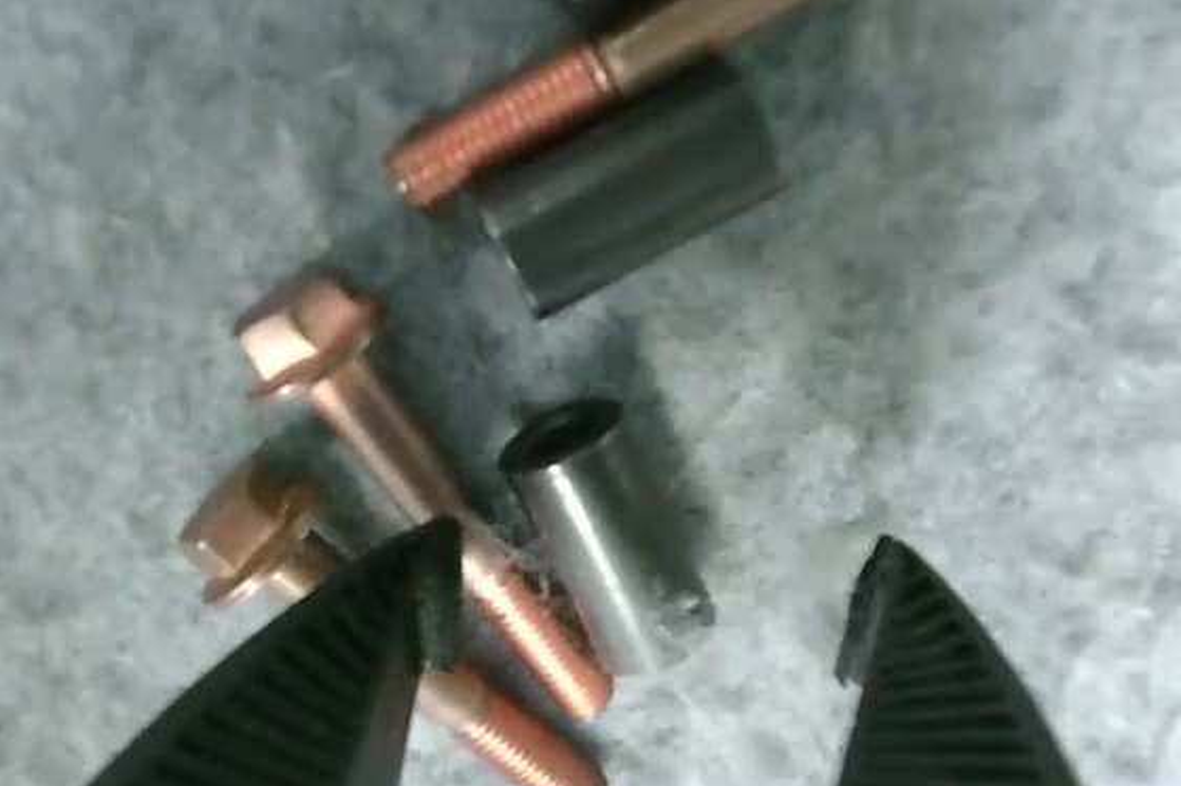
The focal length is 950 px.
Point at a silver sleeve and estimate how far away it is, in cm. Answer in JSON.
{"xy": [615, 550], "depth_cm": 12.1}
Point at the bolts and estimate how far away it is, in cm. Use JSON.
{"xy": [389, 434], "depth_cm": 12.2}
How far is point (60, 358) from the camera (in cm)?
12.1
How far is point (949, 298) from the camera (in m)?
0.128
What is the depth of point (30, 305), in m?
0.119
